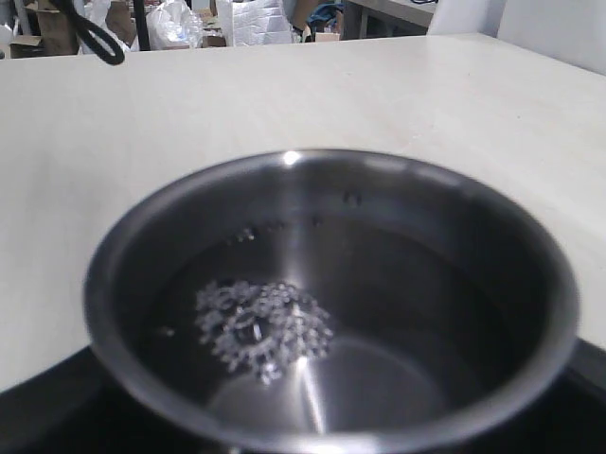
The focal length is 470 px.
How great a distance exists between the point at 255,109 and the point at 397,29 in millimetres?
662

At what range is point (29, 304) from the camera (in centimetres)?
18.4

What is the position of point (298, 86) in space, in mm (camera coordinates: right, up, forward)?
(-3, 110, 425)

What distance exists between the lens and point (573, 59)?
513 millimetres

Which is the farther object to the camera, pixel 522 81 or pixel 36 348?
pixel 522 81

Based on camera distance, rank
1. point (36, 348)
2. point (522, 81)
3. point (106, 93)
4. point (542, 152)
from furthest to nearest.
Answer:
point (522, 81) → point (106, 93) → point (542, 152) → point (36, 348)

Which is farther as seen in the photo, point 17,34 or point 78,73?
point 17,34

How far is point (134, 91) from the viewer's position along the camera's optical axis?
0.395 metres

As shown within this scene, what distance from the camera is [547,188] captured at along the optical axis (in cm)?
27.9

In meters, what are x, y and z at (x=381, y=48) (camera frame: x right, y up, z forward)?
(0.095, 0.190, 0.559)

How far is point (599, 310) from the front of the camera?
0.192 metres

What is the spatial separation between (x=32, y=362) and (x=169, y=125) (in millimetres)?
210

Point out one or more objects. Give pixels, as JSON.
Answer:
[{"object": "cup", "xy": [331, 188]}]

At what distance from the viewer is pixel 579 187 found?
0.282 m

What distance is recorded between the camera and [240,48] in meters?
0.532

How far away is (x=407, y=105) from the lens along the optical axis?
39.5cm

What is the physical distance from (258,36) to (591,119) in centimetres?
269.6

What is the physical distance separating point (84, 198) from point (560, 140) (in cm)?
32.0
